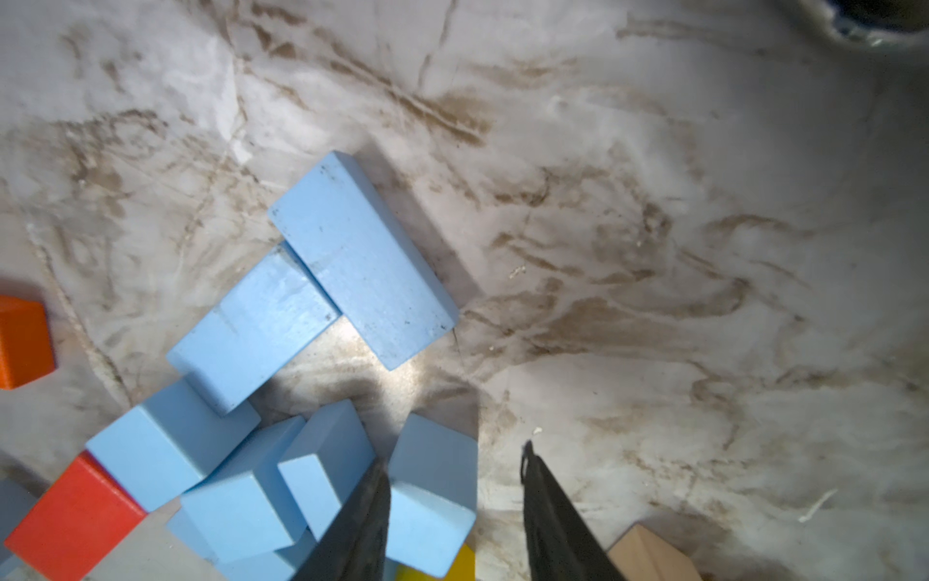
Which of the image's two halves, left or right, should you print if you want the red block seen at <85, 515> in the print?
left
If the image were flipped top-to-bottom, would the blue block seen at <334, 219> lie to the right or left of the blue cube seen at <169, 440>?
right
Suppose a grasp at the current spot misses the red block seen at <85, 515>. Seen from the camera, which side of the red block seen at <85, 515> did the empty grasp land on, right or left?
right
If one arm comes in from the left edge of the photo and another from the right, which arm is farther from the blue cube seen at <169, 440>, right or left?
right
